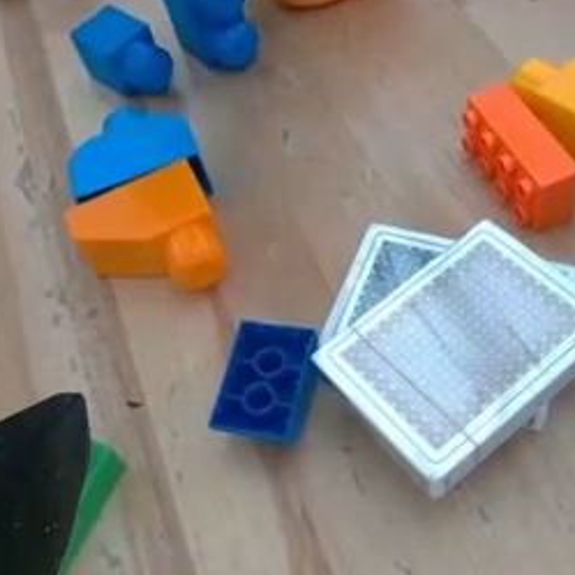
[request] Verify: width of the blue brick at (269, 382) > 0.02 m?
[reply] Yes.
